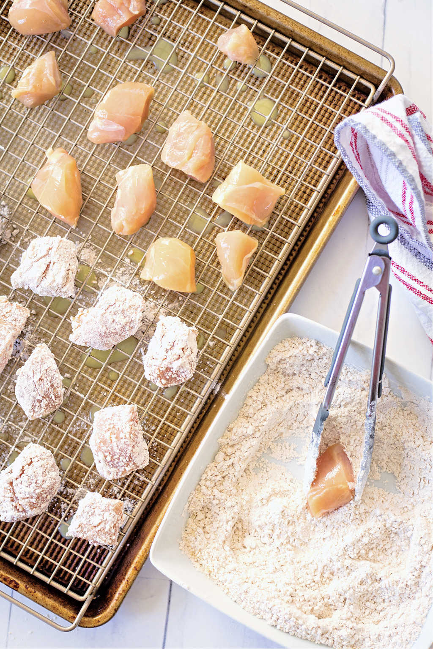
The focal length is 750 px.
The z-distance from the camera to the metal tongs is 525 mm.
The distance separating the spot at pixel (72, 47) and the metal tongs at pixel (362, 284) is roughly 312 mm.
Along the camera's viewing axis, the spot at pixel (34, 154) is 618 mm out.
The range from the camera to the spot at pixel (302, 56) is 609 mm.
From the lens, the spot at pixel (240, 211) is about 596 mm away.
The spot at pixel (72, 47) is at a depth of 616 mm.
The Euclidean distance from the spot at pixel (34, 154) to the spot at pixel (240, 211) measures 178 mm.
